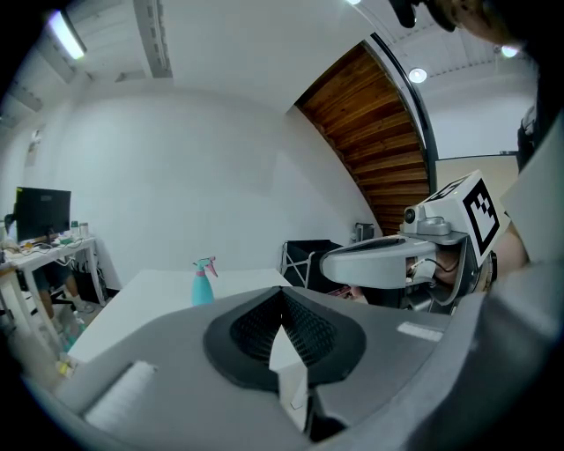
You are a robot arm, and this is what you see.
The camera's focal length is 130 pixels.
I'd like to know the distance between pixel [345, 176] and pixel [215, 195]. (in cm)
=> Roughly 201.6cm in a straight line.
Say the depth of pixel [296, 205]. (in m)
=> Roughly 1.701m.
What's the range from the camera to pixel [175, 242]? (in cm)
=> Close to 113.5cm.
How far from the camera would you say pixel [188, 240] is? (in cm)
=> Maybe 118.8cm.
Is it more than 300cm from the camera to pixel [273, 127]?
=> nope
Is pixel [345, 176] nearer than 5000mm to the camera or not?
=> yep
